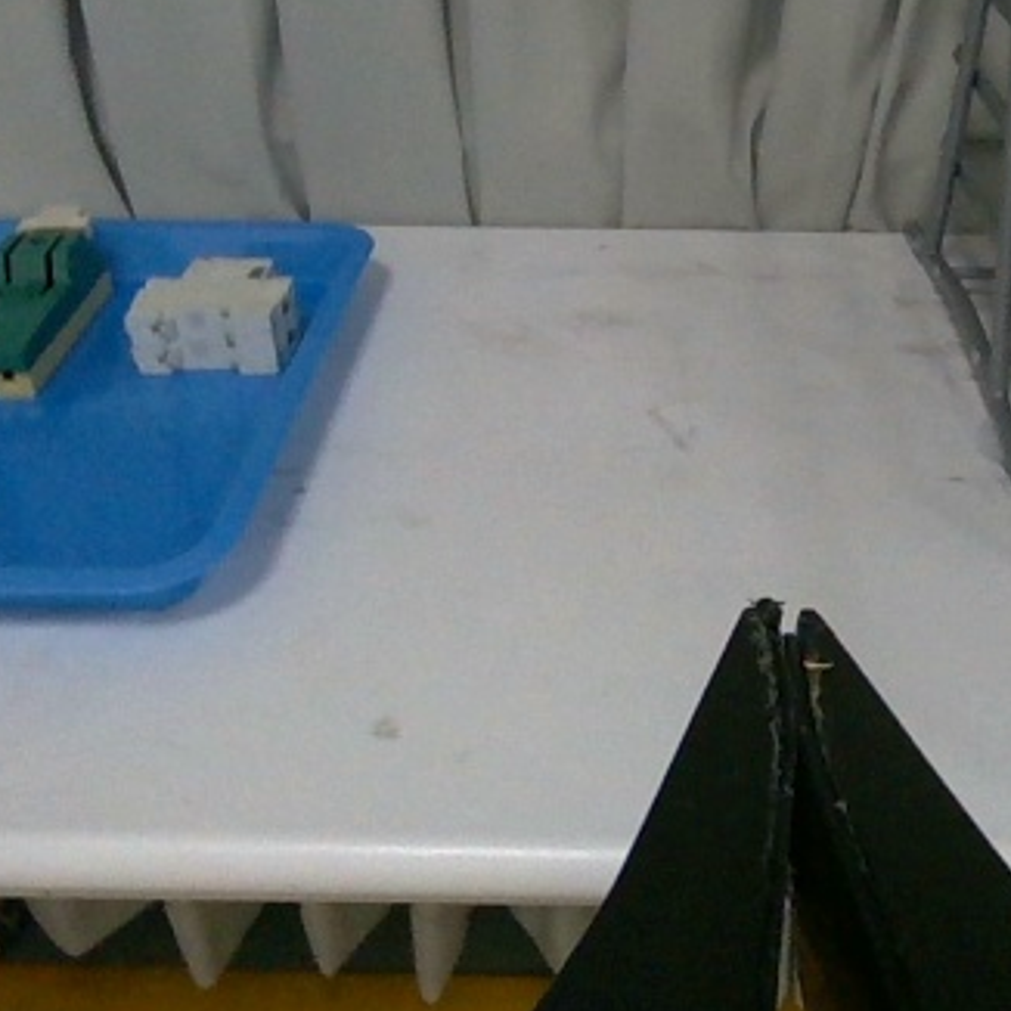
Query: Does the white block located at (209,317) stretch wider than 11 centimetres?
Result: no
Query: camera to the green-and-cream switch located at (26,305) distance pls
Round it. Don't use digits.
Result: sixty-four centimetres
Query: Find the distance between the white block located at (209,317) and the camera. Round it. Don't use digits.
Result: sixty-three centimetres
